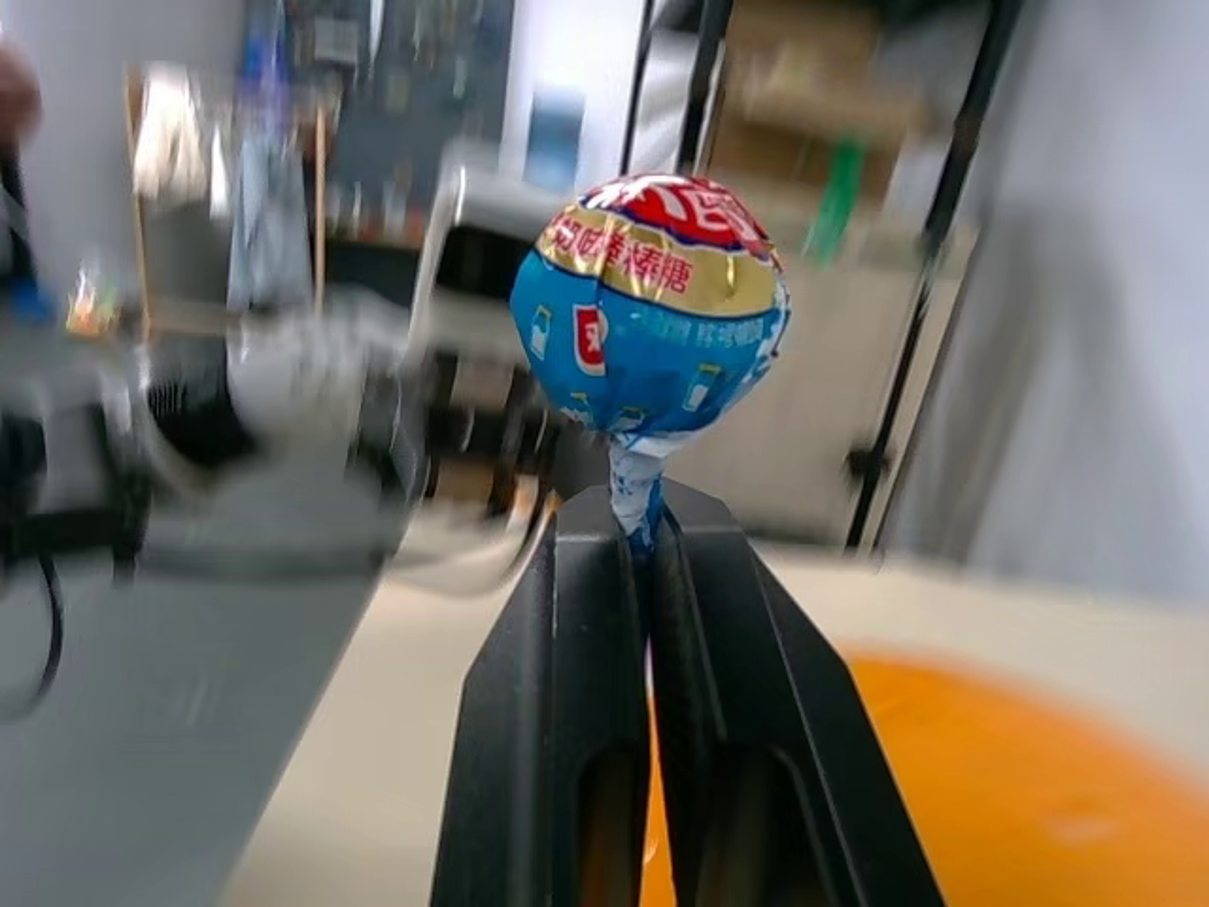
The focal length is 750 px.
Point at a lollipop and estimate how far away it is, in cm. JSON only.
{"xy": [652, 308], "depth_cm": 7.8}
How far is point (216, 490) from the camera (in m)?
0.341
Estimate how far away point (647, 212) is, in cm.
8.1
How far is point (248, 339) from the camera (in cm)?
31.9
